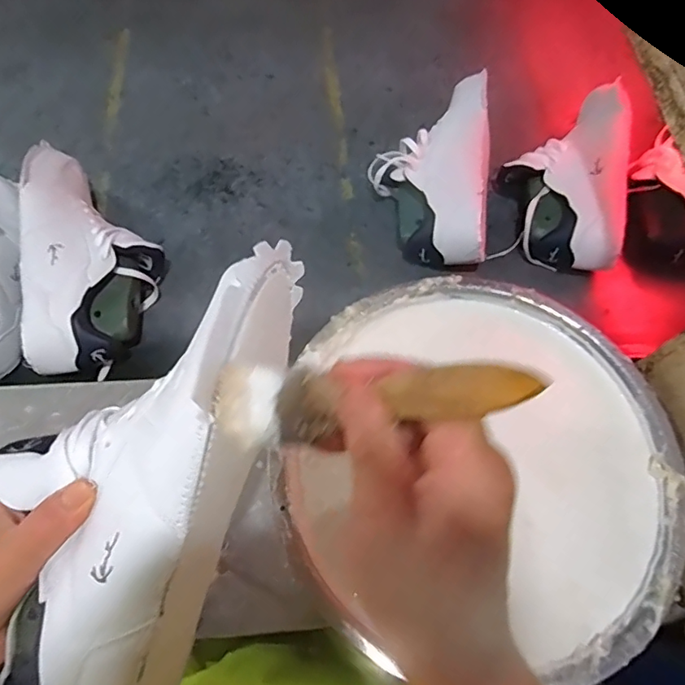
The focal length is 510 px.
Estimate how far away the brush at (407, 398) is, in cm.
21.2
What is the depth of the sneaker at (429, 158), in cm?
65.2
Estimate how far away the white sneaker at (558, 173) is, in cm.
66.5
